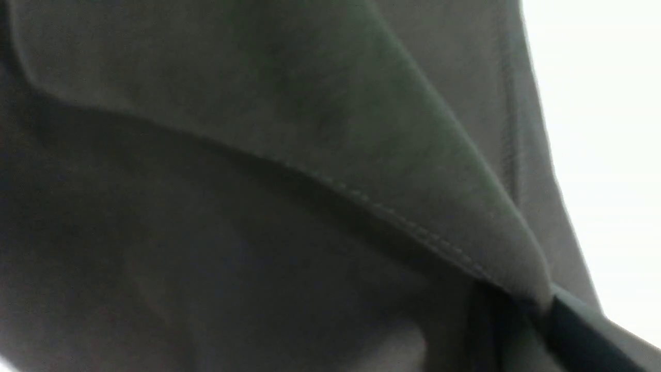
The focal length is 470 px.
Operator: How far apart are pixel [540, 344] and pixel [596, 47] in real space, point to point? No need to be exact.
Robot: 183 mm
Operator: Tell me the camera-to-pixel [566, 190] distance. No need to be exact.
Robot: 218 mm
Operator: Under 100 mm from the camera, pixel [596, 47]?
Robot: No
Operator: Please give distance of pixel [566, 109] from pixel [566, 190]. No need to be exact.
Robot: 37 mm
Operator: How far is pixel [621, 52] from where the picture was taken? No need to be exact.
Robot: 224 mm
